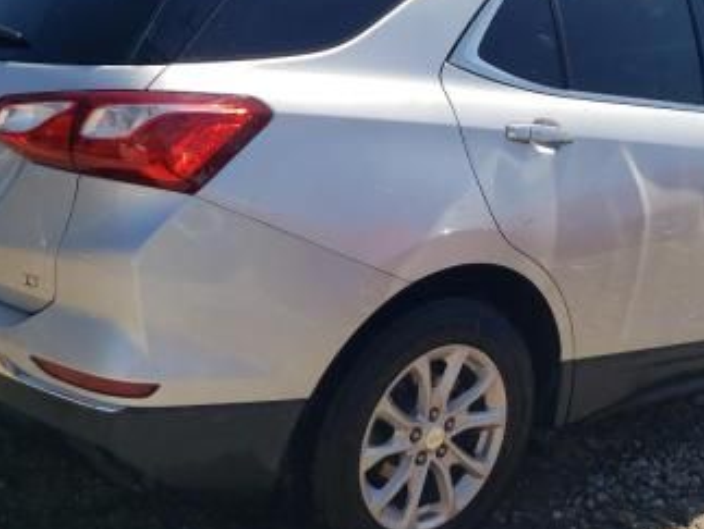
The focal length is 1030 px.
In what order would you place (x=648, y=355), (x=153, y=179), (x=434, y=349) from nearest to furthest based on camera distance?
(x=153, y=179) < (x=434, y=349) < (x=648, y=355)

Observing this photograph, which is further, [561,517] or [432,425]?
[561,517]

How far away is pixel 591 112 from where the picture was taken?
9.50 feet

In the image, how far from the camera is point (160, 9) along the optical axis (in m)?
2.33

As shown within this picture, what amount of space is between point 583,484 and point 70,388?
1.87 meters

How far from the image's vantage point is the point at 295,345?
2389 millimetres

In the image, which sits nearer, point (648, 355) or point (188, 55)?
point (188, 55)

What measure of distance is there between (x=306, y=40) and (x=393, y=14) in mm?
273

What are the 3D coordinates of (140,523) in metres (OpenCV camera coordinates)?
(-0.59, 0.73, 3.03)

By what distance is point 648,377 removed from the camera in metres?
3.27

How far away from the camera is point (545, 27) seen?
2900mm

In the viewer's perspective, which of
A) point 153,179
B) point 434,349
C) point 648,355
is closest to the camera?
point 153,179

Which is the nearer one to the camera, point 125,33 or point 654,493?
point 125,33

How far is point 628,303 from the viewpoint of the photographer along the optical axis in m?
3.07

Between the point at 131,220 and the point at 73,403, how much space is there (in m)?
0.43

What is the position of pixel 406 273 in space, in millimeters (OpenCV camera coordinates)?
(133, 20, 2494)

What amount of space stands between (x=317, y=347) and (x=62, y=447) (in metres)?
0.62

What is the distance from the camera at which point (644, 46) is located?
316 centimetres

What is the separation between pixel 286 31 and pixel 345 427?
956 millimetres

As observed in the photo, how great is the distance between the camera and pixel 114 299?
2.24 m

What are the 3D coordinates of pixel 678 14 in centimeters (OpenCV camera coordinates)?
(108, -83, 331)

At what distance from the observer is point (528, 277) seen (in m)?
2.78

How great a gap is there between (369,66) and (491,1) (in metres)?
0.49
